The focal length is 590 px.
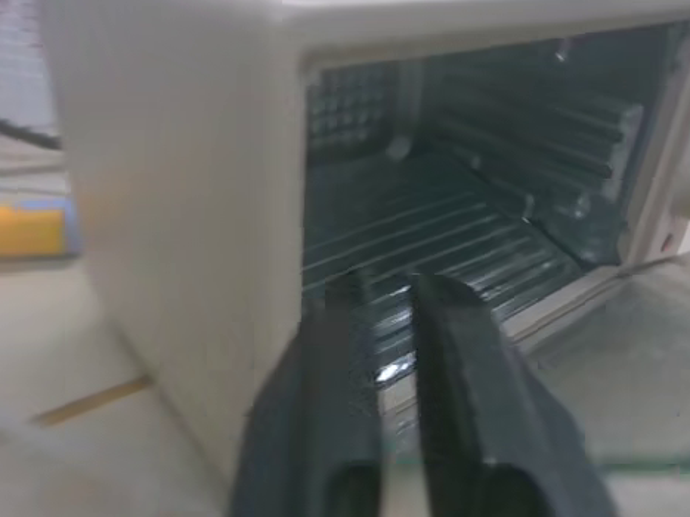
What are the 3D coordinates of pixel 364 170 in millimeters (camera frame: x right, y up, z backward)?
(13, 61, -405)

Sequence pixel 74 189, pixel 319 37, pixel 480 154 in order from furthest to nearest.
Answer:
pixel 480 154 > pixel 74 189 > pixel 319 37

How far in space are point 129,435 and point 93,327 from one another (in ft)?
0.27

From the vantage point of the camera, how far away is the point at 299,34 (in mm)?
121

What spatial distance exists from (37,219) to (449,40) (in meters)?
0.29

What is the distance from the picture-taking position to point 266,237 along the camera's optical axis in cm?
14.4

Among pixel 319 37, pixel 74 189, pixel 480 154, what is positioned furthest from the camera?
pixel 480 154

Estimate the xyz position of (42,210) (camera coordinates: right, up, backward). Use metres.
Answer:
(-0.183, 0.029, -0.351)

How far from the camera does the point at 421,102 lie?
406mm

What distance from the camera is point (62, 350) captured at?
30.2 cm

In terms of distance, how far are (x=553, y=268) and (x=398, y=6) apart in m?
0.23

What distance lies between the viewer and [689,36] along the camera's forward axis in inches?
9.76

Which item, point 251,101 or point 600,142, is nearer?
point 251,101

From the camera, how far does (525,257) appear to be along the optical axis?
32.7 centimetres

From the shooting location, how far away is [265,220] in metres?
0.14

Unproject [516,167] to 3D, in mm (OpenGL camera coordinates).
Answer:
(108, 57, -365)

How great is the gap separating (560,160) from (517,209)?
0.05 metres

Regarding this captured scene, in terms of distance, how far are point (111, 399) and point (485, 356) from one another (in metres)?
0.25

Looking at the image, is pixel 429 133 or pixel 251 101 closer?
pixel 251 101

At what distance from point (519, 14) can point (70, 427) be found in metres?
0.25

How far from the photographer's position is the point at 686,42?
9.82 inches

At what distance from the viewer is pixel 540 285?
0.31 m
